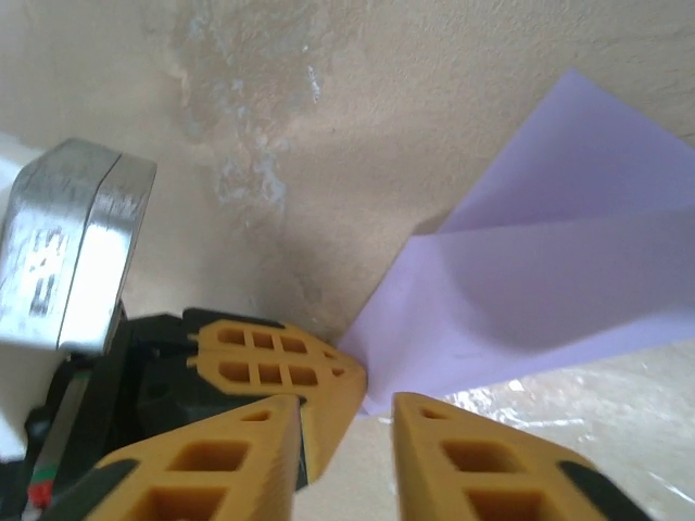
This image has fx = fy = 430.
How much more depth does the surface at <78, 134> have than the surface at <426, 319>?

9.9 cm

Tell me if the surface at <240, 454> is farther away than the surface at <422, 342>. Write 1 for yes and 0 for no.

0

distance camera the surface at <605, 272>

11.3 cm

